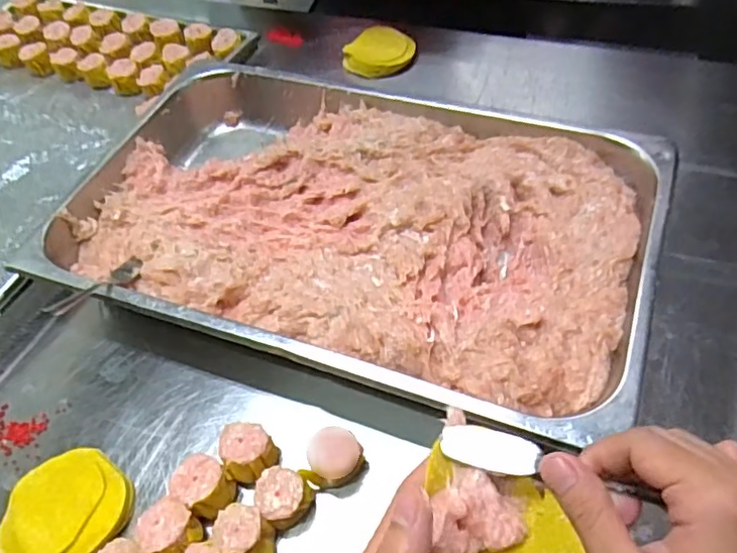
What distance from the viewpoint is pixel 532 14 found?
79.98 inches

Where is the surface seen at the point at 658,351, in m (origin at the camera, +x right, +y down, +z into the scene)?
(0.240, 0.062, 0.482)

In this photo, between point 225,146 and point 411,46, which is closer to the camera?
point 225,146

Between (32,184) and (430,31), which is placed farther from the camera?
(430,31)

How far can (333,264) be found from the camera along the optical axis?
1.708 ft

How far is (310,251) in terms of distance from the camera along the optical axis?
53.9 cm

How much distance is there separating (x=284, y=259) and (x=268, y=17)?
0.541 metres

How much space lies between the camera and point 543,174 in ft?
1.839

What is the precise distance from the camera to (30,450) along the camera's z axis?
486 mm

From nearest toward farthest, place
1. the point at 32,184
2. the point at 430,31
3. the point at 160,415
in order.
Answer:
the point at 160,415, the point at 32,184, the point at 430,31

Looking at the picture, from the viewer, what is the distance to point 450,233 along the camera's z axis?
21.18 inches

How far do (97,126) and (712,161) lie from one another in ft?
2.316

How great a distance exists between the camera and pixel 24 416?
1.660ft

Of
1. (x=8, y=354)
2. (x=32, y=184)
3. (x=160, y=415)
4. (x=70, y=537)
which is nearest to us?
(x=70, y=537)

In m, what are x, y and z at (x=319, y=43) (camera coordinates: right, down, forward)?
(-0.066, -0.317, 0.821)

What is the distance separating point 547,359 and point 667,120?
15.28 inches

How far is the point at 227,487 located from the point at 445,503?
0.702 ft

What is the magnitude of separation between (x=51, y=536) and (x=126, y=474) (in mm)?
62

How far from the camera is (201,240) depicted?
541mm

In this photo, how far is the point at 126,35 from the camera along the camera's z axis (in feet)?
2.666

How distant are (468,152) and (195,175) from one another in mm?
281

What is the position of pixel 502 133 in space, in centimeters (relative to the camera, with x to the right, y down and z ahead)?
(13.7, -14.6, 60.9)

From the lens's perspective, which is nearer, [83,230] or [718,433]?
[718,433]
